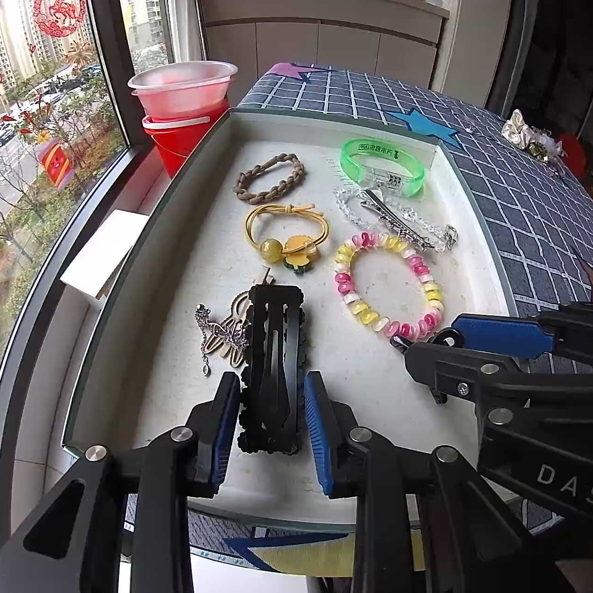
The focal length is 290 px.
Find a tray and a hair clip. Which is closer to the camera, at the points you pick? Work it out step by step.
Tray: at (158, 230), depth ≈ 15.2 cm
Hair clip: at (272, 360), depth ≈ 12.8 cm
Comparison: 12.8 < 15.2
Closer: hair clip
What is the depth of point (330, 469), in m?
0.069
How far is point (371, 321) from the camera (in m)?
0.143
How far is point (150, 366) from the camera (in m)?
0.137
